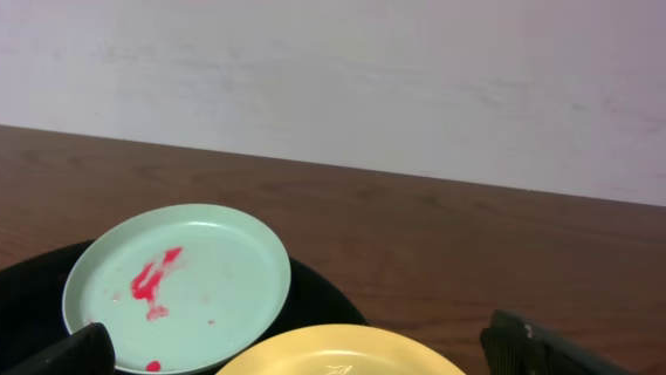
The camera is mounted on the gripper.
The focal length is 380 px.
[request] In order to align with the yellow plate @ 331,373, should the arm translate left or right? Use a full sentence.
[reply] For alignment with the yellow plate @ 331,373, the direction of travel is right.
